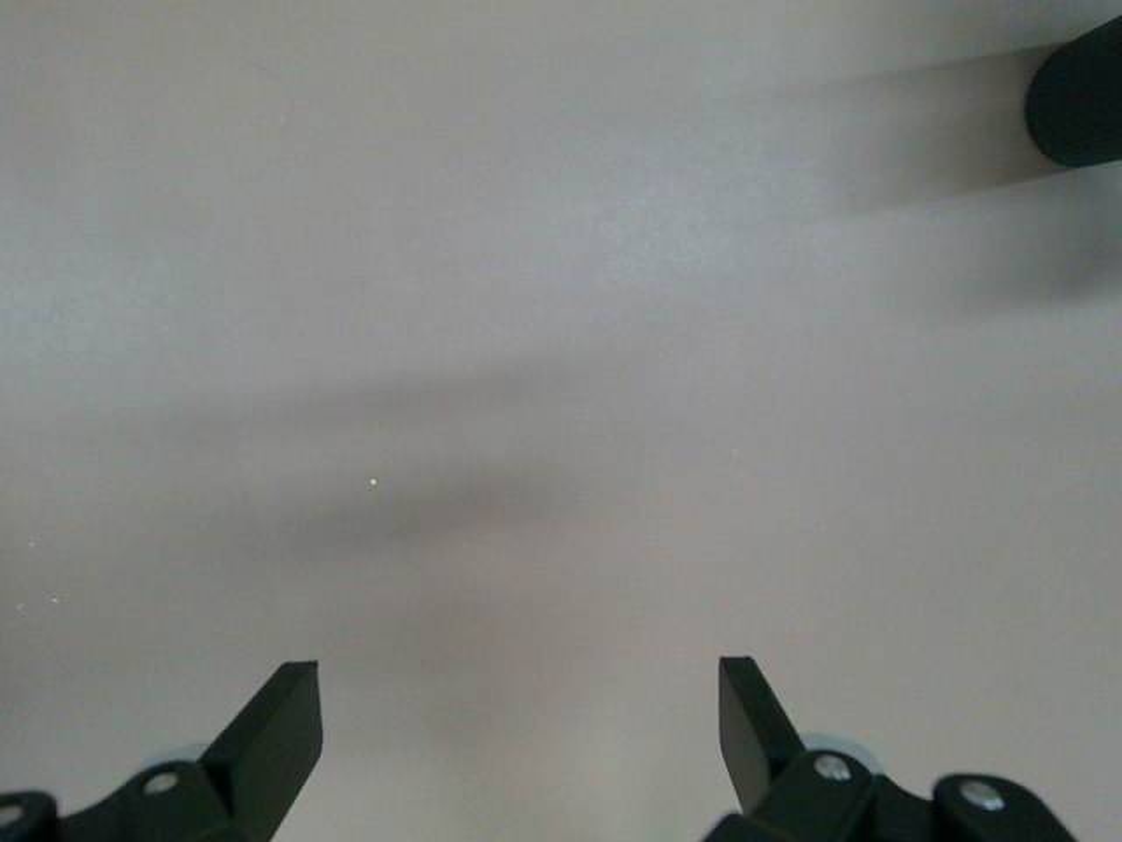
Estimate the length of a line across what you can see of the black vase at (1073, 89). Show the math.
Physical span: about 8.5 cm
Endpoints: (1073, 42), (1073, 165)
Span in pixels = 165 - 42 = 123 px
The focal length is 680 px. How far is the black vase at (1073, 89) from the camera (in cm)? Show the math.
Distance from the camera = focal length * physical span / span in pixels = 680 * 8.5 / 123 = 47.0 cm
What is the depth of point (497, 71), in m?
0.529
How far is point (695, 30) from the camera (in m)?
0.523
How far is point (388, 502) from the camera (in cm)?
59.1
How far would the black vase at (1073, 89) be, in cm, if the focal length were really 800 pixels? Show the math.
Distance from the camera = focal length * physical span / span in pixels = 800 * 8.5 / 123 = 55.3 cm
